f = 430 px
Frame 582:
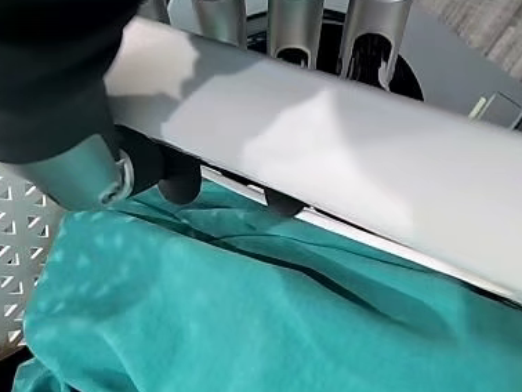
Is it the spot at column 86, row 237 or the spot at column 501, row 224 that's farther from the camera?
The spot at column 86, row 237
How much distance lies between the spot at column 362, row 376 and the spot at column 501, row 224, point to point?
3 in
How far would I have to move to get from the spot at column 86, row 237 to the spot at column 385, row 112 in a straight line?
6 in
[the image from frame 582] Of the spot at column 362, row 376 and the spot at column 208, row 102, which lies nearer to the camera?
The spot at column 208, row 102
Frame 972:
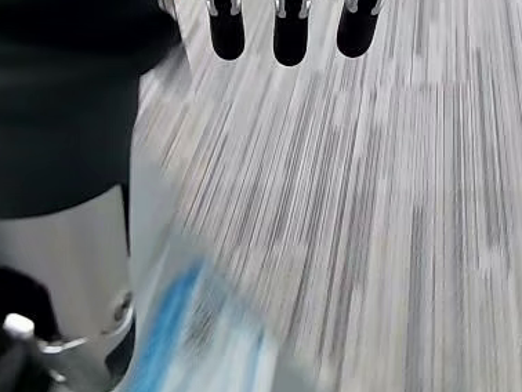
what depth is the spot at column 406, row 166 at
36 in
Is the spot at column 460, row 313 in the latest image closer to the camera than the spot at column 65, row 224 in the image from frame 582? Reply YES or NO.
NO
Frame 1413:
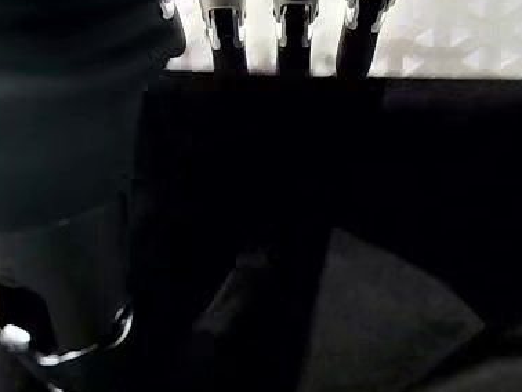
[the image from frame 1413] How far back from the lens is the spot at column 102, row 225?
2 in
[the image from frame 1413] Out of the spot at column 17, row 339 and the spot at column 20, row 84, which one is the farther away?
The spot at column 17, row 339
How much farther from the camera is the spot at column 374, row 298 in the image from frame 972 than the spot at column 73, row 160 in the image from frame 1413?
29 in
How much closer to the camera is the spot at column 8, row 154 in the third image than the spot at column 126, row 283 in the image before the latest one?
1 in
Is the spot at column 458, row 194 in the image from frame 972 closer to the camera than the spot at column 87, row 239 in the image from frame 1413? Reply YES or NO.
NO
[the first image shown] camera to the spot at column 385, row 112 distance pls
3 in
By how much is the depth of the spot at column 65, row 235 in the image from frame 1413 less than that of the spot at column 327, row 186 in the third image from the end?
1 in
